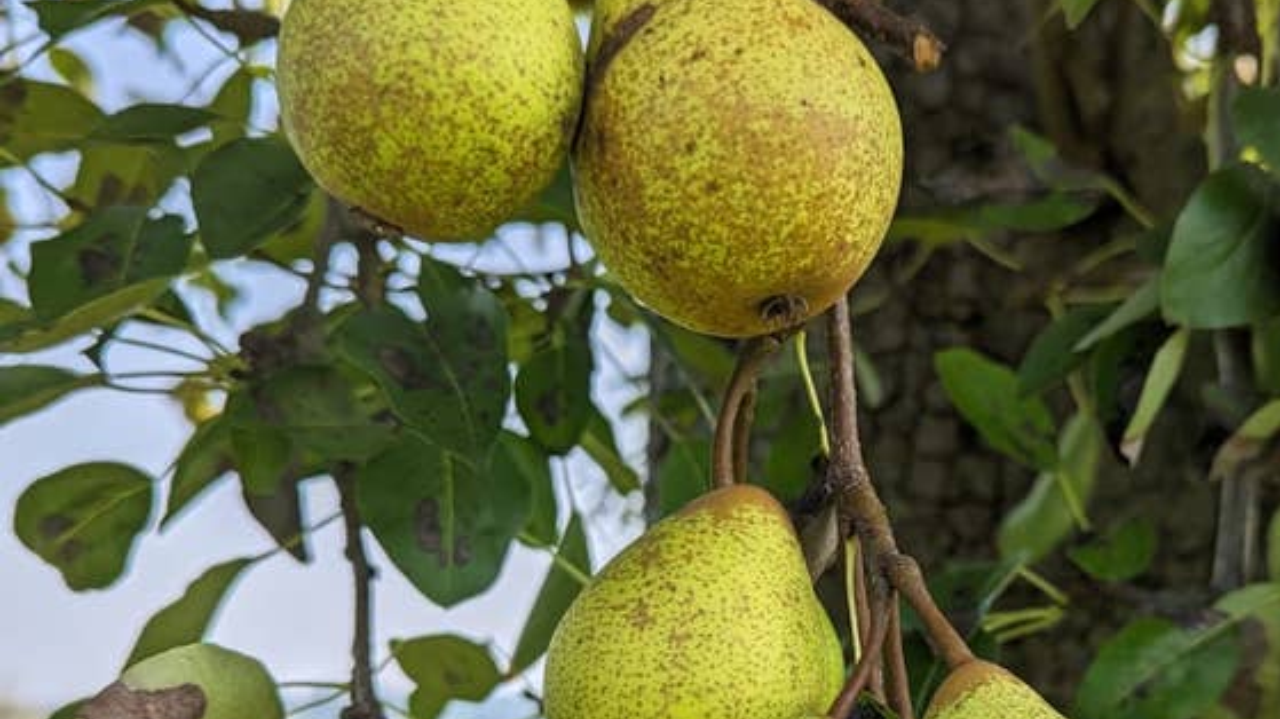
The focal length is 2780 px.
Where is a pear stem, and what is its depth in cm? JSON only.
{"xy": [868, 500], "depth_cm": 58.2}
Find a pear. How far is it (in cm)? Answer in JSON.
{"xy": [729, 138], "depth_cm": 54.4}
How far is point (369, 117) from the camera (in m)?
0.546
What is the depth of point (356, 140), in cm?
54.9
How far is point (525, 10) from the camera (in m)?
0.563
